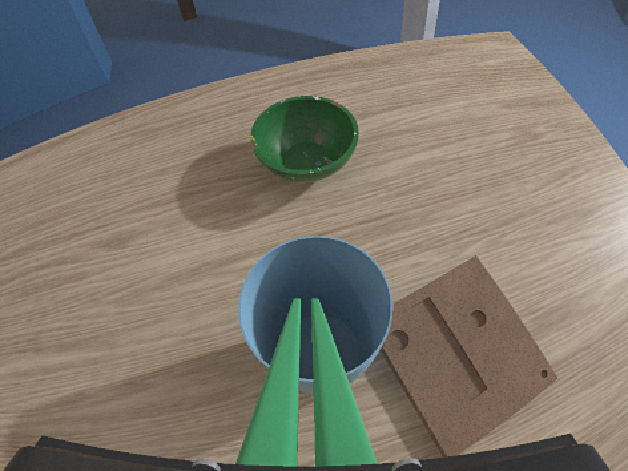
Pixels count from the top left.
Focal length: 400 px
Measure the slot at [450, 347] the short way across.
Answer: 1.6 cm
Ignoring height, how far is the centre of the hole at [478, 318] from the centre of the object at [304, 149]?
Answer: 20.1 cm
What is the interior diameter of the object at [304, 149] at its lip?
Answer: 8.3 cm
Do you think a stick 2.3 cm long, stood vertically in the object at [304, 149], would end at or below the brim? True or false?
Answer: true
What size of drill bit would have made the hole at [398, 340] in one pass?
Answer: 1.5 cm
